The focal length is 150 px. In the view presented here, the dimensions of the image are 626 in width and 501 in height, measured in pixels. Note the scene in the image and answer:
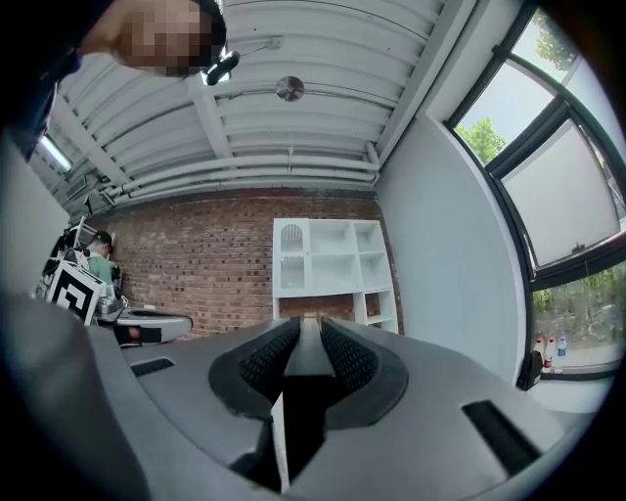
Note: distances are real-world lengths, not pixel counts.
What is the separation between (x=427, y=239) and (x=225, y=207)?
1816 millimetres

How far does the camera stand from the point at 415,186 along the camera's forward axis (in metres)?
0.989

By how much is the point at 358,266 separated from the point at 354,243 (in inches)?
7.17

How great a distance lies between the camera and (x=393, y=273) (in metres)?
1.261

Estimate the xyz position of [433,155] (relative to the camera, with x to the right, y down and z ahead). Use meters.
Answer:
(0.834, -0.656, 0.746)

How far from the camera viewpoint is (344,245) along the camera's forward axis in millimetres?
1208

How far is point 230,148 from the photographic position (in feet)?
3.659

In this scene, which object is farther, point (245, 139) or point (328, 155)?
point (328, 155)

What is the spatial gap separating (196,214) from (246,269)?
0.860 m

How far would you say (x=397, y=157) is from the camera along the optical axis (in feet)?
3.698

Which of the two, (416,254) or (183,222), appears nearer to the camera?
(416,254)

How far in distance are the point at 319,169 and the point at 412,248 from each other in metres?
1.055

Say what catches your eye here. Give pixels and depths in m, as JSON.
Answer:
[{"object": "rough brick wall", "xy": [197, 263], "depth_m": 1.180}]

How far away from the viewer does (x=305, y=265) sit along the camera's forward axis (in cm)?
101.6

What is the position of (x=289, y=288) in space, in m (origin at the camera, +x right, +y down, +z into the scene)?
(-0.164, 0.260, 0.978)

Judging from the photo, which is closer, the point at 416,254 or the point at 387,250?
the point at 416,254

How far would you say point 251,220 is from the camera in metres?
1.334

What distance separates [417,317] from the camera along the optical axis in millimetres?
980
